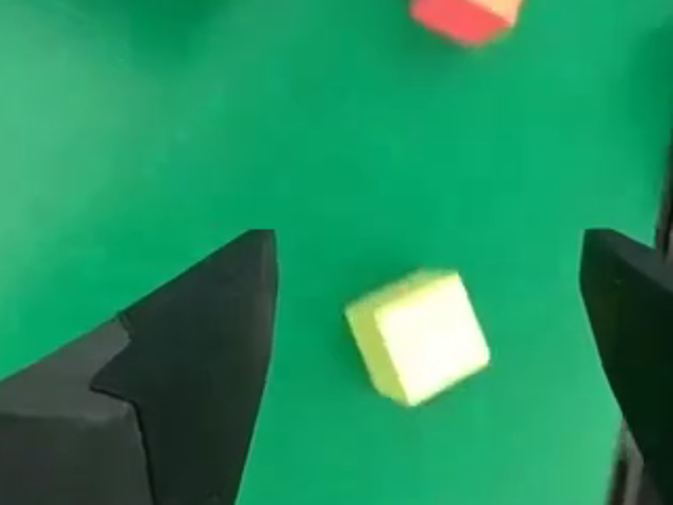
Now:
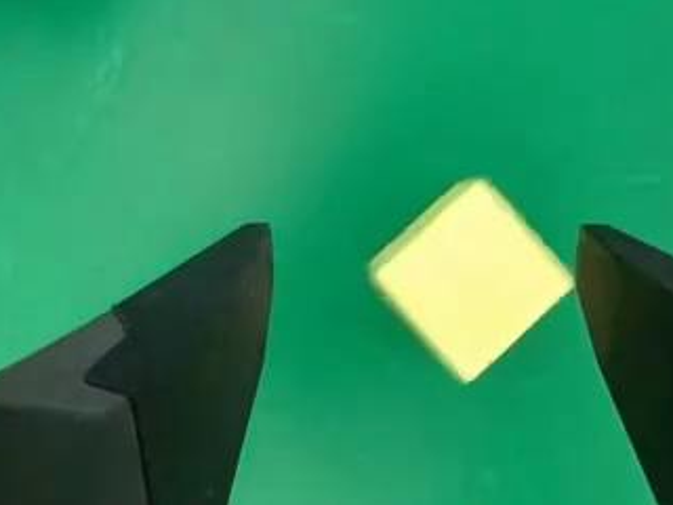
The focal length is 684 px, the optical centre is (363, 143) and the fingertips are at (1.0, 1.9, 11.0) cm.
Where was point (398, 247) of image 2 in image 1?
[383, 300]
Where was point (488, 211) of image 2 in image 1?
[458, 293]
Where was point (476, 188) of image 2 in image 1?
[454, 276]
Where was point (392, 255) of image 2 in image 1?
[377, 304]
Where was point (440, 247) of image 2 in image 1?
[418, 307]
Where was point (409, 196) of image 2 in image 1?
[388, 266]
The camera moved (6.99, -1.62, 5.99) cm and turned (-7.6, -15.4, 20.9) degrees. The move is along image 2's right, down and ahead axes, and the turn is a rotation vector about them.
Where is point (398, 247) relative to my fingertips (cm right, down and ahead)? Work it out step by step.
Match in image 1: (383, 300)
Lens distortion: small
Without the rotation = (383, 300) rotated by (7.6, 15.4, -20.9) degrees = (608, 162)
Parallax in x = 608 − 398 = 210 px
Pixels from centre = 608 − 363 = 245 px
Depth = (focal length × move right − pixels from centre × move ahead) ÷ parallax = (684 × 6.99 − 245 × 5.99) ÷ 210 = (4781.16 − 1467.55) ÷ 210 = 3313.61 ÷ 210 = 15.8 cm
Right of the camera = (x − centre x) × depth ÷ focal length = (398 − 363) × 15.8 ÷ 684 = 0.8 cm
Down from the camera = (y − centre y) × depth ÷ focal length = (247 − 143) × 15.8 ÷ 684 = 2.4 cm
From the fingertips = (right, down, depth) − fingertips = (0.8, 2.4, 15.8) − (1.0, 1.9, 11.0) = (-0.2, 0.5, 4.8) cm
Between the fingers? no
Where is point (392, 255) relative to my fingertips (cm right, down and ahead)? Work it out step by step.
Match in image 1: (377, 304)
Lens distortion: small
Without the rotation = (377, 304) rotated by (7.6, 15.4, -20.9) degrees = (603, 168)
Parallax in x = 603 − 392 = 211 px
Pixels from centre = 603 − 363 = 240 px
Depth = (focal length × move right − pixels from centre × move ahead) ÷ parallax = (684 × 6.99 − 240 × 5.99) ÷ 211 = (4781.16 − 1437.6) ÷ 211 = 3343.56 ÷ 211 = 15.8 cm
Right of the camera = (x − centre x) × depth ÷ focal length = (392 − 363) × 15.8 ÷ 684 = 0.7 cm
Down from the camera = (y − centre y) × depth ÷ focal length = (255 − 143) × 15.8 ÷ 684 = 2.6 cm
From the fingertips = (right, down, depth) − fingertips = (0.7, 2.6, 15.8) − (1.0, 1.9, 11.0) = (-0.3, 0.7, 4.8) cm
Between the fingers? no
